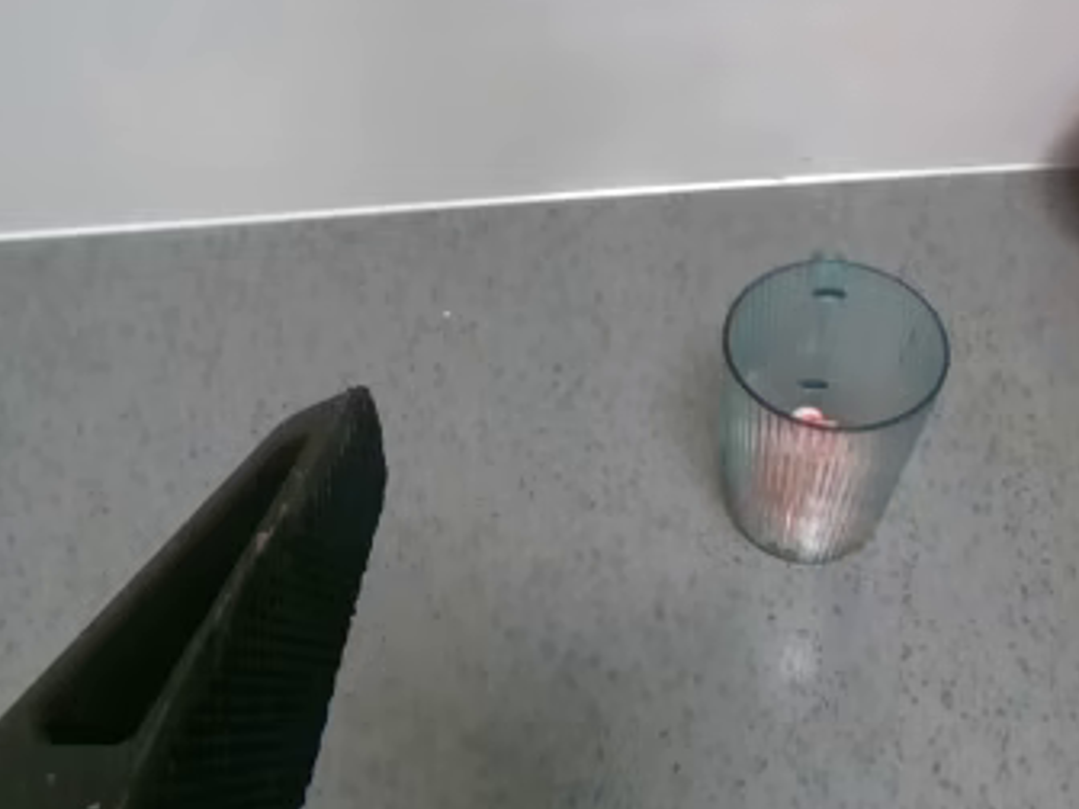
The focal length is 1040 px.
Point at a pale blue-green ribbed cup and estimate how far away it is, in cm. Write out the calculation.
Pixel: (833, 332)
Edge pixels: (749, 536), (871, 270)
Size in the image = sqrt((871 - 749)^2 + (536 - 270)^2) = 293 px
Actual size: about 12.1 cm
Depth = focal length * actual size / size in the image = 1040 * 12.1 / 293 = 42.9 cm
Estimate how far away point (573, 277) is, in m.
0.554
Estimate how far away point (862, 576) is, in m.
0.454
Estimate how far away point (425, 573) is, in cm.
45.2
